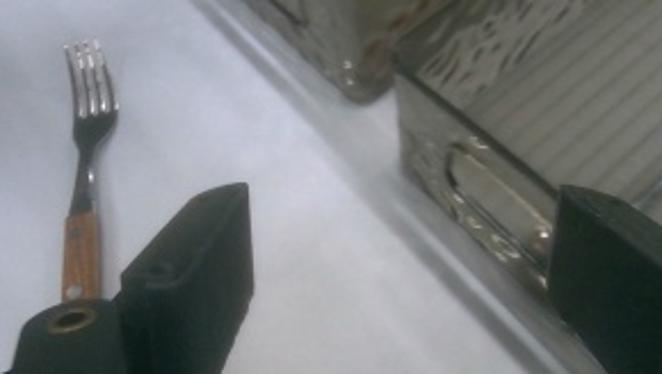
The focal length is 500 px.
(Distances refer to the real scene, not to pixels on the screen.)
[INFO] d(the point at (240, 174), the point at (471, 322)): 5.0 inches
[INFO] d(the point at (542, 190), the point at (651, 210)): 4.1 inches
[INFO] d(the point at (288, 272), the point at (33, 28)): 9.0 inches
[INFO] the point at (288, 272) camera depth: 8.6 inches
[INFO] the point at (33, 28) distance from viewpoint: 12.2 inches
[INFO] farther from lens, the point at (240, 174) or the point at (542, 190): The point at (240, 174)
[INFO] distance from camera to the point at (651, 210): 8.1 inches
